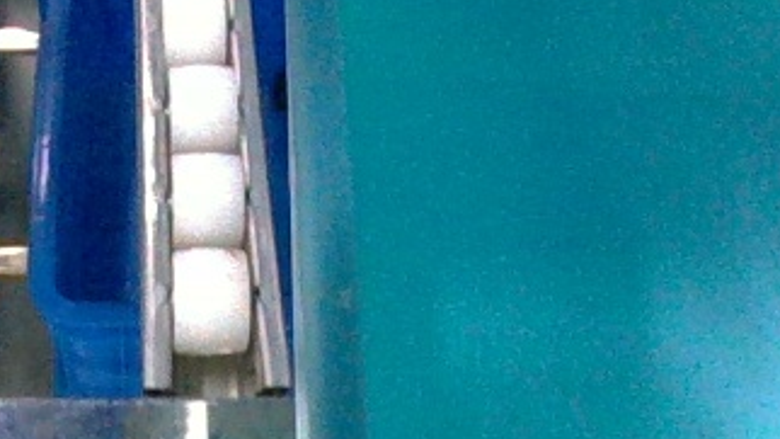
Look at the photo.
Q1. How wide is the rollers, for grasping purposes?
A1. 22 millimetres

